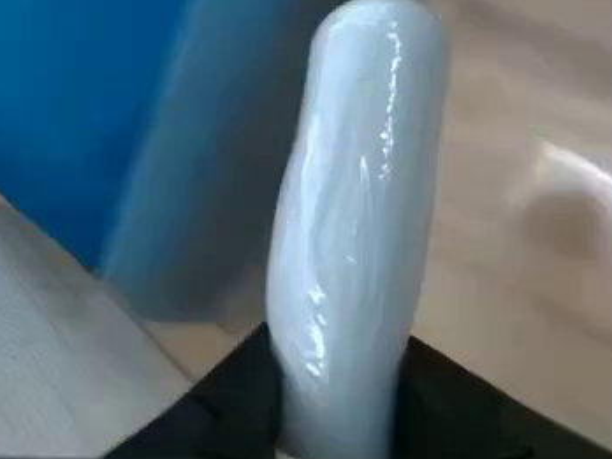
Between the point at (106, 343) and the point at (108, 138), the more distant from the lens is the point at (106, 343).
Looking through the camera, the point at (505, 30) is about 19.2 centimeters away.
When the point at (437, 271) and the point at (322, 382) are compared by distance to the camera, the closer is the point at (322, 382).
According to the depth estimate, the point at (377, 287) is 8.2 centimeters from the camera.
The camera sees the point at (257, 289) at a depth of 23.3 centimeters.
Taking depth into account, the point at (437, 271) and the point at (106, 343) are 14.2 centimeters apart.
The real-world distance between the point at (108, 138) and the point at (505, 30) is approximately 13.8 centimeters.
